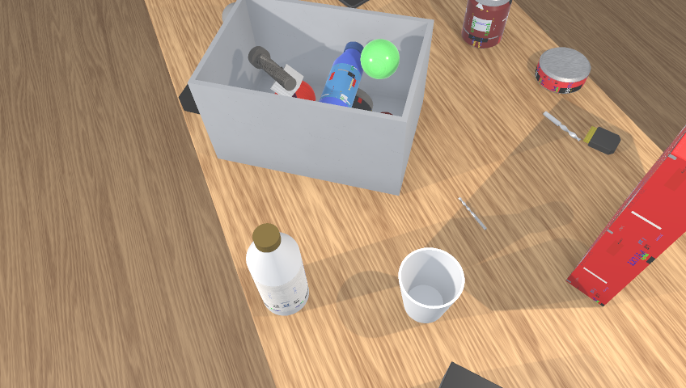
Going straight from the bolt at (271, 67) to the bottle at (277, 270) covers 31.1 cm.
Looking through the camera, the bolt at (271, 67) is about 73.5 cm away.
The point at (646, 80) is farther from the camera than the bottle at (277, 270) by 117.7 cm.
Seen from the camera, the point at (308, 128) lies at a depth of 70.2 cm.
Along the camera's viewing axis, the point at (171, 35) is 100.1 cm out.
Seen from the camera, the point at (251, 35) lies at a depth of 84.5 cm.
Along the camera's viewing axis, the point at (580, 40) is 187.5 cm out.
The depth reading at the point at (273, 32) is 83.3 cm.
